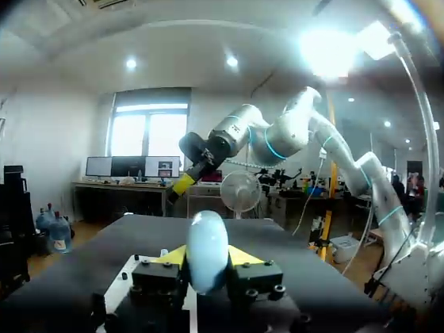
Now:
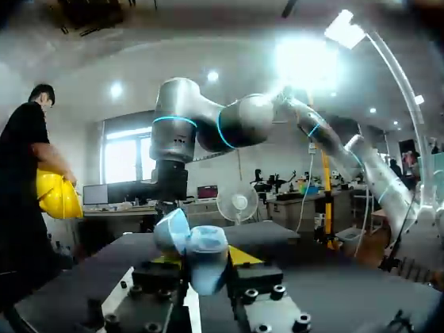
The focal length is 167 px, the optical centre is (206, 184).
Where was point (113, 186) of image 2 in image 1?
[118, 160]
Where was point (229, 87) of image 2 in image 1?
[247, 74]
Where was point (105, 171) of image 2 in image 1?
[111, 143]
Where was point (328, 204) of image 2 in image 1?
[329, 212]
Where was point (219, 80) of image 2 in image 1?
[238, 66]
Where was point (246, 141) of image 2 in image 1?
moved
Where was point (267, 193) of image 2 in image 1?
[271, 187]
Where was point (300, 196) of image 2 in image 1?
[302, 195]
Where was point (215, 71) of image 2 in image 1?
[235, 57]
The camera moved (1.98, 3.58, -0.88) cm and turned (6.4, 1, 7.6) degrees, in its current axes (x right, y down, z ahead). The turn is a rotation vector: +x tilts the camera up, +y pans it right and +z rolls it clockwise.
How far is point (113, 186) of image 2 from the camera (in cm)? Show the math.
Match in image 1: (118, 160)
Lens distortion: too large to triangulate
Estimated depth ≈ 244.0 cm
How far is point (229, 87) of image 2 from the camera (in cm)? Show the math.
Match in image 1: (247, 74)
Lens distortion: too large to triangulate
Estimated depth ≈ 236.3 cm
